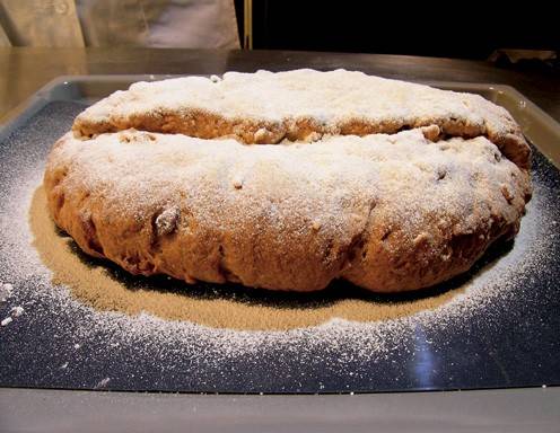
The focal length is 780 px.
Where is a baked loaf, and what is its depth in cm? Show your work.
Location: (285, 197)
Edges: (47, 191), (522, 208)
Span in the image = √((522 − 47)² + (208 − 191)²) = 475 px
True span ≈ 27.5 cm
Distance = focal length × true span ÷ span in the image = 780 × 27.5 ÷ 475 = 45.2 cm
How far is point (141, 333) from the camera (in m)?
0.434
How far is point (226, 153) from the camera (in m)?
0.471
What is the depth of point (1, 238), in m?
0.491
